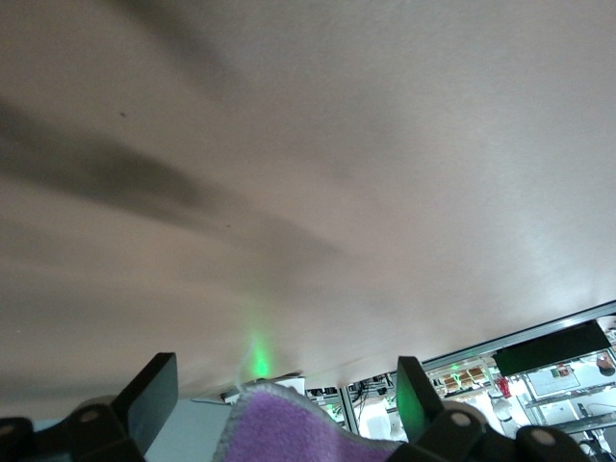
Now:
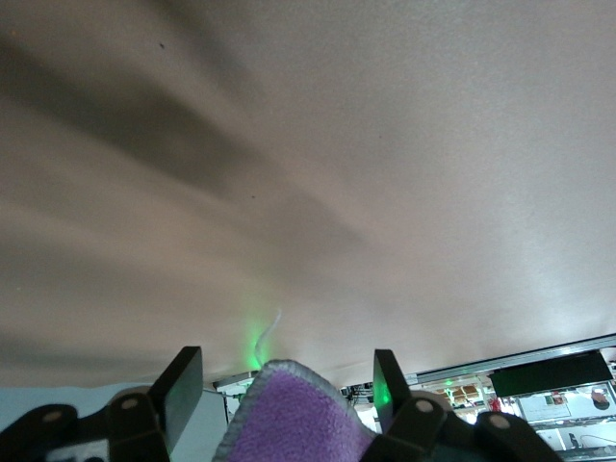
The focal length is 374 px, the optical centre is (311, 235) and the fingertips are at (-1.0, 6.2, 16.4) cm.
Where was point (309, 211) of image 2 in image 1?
[283, 231]
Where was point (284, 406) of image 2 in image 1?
[265, 423]
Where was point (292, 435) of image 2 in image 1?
[274, 448]
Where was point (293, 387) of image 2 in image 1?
[272, 405]
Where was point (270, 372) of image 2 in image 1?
[250, 394]
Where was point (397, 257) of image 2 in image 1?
[378, 261]
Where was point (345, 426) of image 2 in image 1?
[322, 434]
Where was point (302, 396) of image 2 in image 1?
[280, 411]
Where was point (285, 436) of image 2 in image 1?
[268, 449]
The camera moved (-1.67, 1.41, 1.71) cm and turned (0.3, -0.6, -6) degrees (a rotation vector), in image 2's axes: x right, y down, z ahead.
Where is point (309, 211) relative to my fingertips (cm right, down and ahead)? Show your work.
Same point in image 1: (283, 231)
Lens distortion: small
Corrected for the turn = (283, 231) rotated by (-0.3, 0.6, 6) degrees = (287, 230)
Parallax in x = 287 − 309 = -22 px
Pixels from centre = 287 − 311 = -24 px
Depth = (focal length × move right − pixels from centre × move ahead) / parallax = (374 × (-1.67) − (-24) × 1.71) / (-22) = (-624.58 − (-41.04)) / (-22) = -583.54 / (-22) = 26.5 cm
Right of the camera = (x − centre x) × depth / focal length = (309 − 311) × 26.5 / 374 = -0.1 cm
Down from the camera = (y − centre y) × depth / focal length = (211 − 235) × 26.5 / 374 = -1.7 cm
Offset = (right, down, depth) − fingertips = (-0.1, -1.7, 26.5) − (-1.0, 6.2, 16.4) = (0.9, -7.9, 10.1) cm
Would the fingertips close on that exact spot? no
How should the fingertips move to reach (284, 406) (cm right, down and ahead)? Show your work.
Same point in image 1: (265, 423)
Lens distortion: small
Corrected for the turn = (265, 423) rotated by (-0.3, 0.6, 6) degrees = (249, 420)
Parallax in x = 249 − 284 = -35 px
Pixels from centre = 249 − 311 = -62 px
Depth = (focal length × move right − pixels from centre × move ahead) / parallax = (374 × (-1.67) − (-62) × 1.71) / (-35) = (-624.58 − (-106.02)) / (-35) = -518.56 / (-35) = 14.8 cm
Right of the camera = (x − centre x) × depth / focal length = (284 − 311) × 14.8 / 374 = -1.1 cm
Down from the camera = (y − centre y) × depth / focal length = (406 − 235) × 14.8 / 374 = 6.8 cm
Offset = (right, down, depth) − fingertips = (-1.1, 6.8, 14.8) − (-1.0, 6.2, 16.4) = (-0.1, 0.6, -1.6) cm
Would the fingertips close on that exact spot? yes
